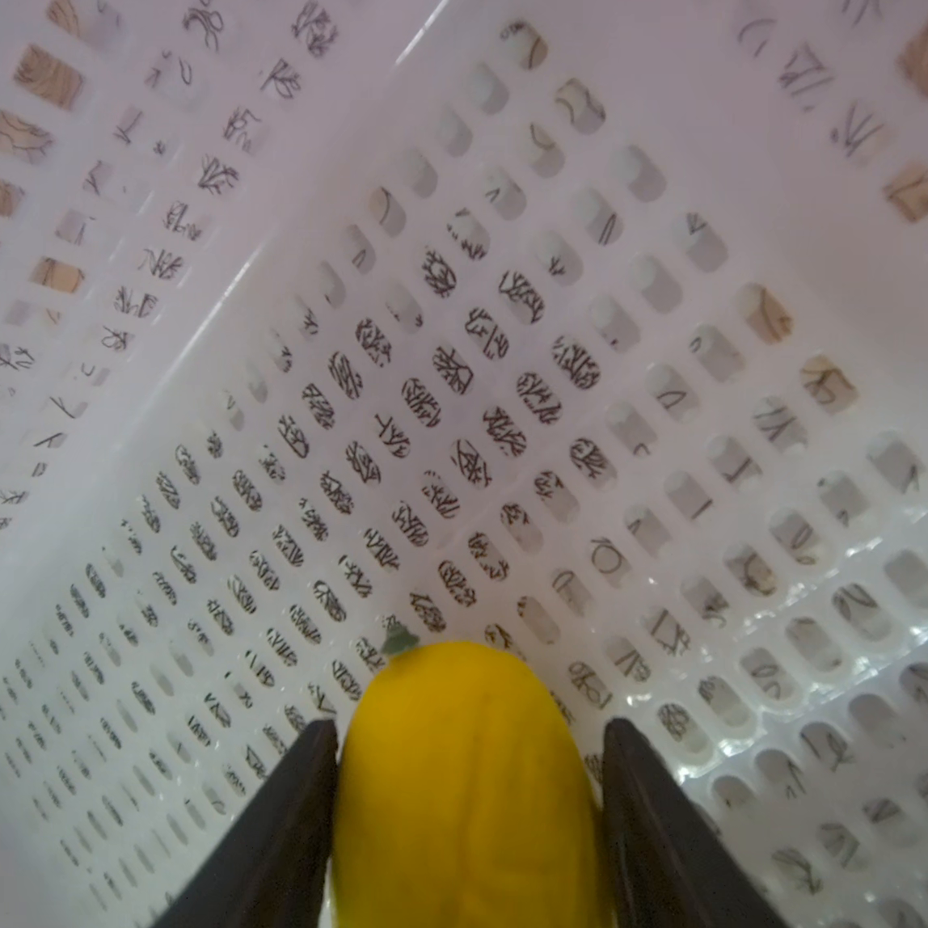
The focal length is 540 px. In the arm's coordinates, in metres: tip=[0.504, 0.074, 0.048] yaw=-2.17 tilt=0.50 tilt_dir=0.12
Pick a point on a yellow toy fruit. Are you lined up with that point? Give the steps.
Yellow toy fruit: pixel (464, 810)
Spot straight below the gripper: (465, 752)
Offset right in the picture: about 0.005 m
Offset up in the picture: about 0.002 m
Picture right, in the arm's axes = (cos(yaw), sin(yaw)) = (cos(-2.17), sin(-2.17)) = (-0.564, -0.826)
Picture up, in the arm's axes = (-sin(yaw), cos(yaw)) = (0.826, -0.564)
Move = offset right * picture right + offset up * picture up = 0.005 * (-0.564, -0.826) + 0.002 * (0.826, -0.564) = (-0.001, -0.005) m
Target = tip + move = (0.504, 0.074) + (-0.001, -0.005) = (0.503, 0.069) m
Length of the move = sqrt((-0.001)^2 + (-0.005)^2) = 0.005 m
Lined up (within 0.02 m)? 0.005 < 0.02, so yes
